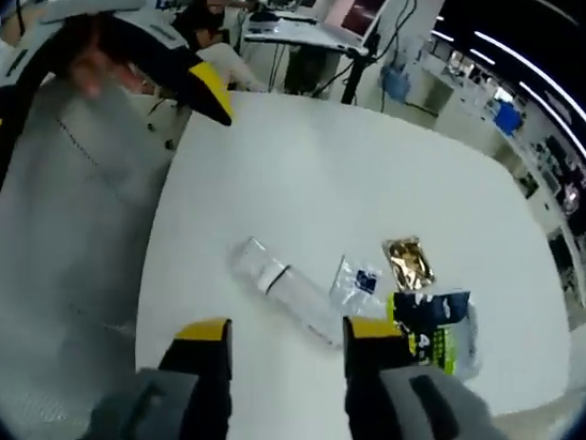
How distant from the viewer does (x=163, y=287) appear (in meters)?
0.164

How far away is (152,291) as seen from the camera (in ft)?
0.520

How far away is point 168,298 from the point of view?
16.0 cm

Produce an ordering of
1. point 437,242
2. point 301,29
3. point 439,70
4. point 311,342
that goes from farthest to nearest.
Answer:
point 439,70, point 301,29, point 437,242, point 311,342

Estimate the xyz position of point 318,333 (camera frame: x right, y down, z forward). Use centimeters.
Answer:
(2.0, 8.7, 15.5)

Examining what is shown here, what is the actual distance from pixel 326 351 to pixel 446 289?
173 millimetres

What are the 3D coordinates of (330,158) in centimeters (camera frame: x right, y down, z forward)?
(5.4, -8.7, 31.1)

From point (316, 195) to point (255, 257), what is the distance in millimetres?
120

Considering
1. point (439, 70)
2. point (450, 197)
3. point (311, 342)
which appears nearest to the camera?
point (311, 342)

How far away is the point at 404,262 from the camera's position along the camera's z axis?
230 millimetres

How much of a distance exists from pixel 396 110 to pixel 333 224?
2942 millimetres

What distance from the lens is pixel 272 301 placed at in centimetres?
18.1

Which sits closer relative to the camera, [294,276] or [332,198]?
[294,276]

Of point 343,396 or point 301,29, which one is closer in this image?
point 343,396

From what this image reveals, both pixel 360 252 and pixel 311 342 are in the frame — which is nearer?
pixel 311 342

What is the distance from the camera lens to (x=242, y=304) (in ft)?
0.569

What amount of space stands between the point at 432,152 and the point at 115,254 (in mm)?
580

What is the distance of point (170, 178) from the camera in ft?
0.763

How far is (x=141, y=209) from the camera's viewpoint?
203 millimetres

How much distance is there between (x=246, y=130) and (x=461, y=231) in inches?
14.82

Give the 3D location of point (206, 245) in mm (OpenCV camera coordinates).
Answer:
(-80, 24, 196)

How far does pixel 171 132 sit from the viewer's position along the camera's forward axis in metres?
1.375

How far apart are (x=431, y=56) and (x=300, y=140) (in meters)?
3.617
